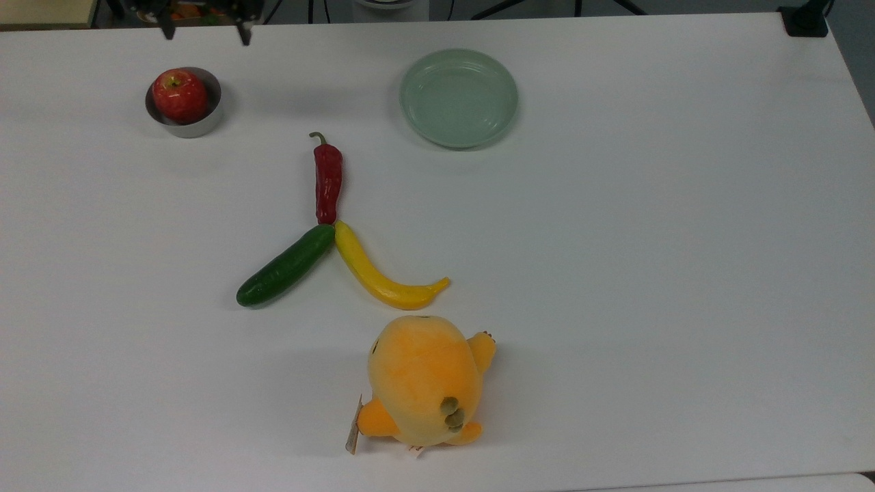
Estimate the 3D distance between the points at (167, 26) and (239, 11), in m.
0.098
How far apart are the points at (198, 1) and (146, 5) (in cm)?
6.7
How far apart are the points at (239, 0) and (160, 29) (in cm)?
11.0
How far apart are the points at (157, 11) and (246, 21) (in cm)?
9.8
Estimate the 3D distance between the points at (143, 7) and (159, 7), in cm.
2.4
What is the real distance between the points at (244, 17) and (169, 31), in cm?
10.4
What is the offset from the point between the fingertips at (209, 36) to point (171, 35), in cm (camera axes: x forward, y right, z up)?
-0.7, -4.3, -0.2
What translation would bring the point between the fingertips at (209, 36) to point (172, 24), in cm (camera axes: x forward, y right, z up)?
-0.5, -4.2, 1.2
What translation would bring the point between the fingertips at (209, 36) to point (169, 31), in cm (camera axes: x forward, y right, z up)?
-1.3, -4.2, 0.1
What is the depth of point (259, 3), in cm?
68.7
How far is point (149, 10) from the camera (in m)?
0.685
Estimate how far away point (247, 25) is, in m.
0.702
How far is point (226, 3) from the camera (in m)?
0.669
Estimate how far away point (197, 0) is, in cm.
66.8
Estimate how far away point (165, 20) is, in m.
0.708
